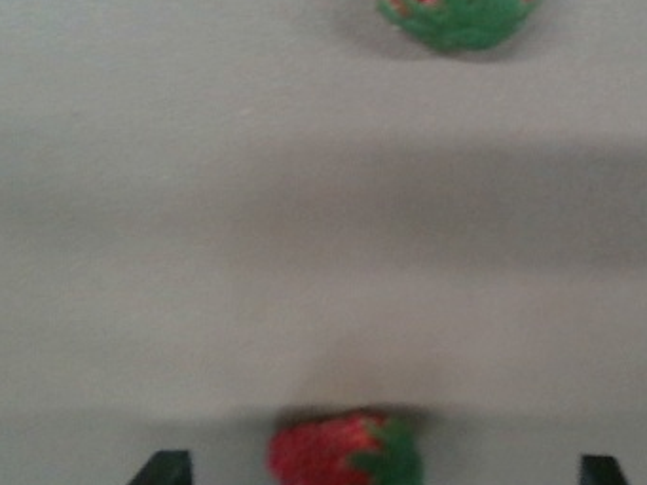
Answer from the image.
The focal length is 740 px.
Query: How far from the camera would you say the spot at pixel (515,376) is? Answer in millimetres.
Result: It's 180 millimetres away.
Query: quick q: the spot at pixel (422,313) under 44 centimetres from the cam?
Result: yes
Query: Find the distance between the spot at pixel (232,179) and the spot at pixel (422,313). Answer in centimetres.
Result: About 5.4 centimetres.
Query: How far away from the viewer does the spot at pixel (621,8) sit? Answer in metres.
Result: The camera is 0.153 metres from the spot at pixel (621,8).
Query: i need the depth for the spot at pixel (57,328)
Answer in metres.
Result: Roughly 0.184 metres.
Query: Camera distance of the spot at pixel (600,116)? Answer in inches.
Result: It's 6.3 inches away.
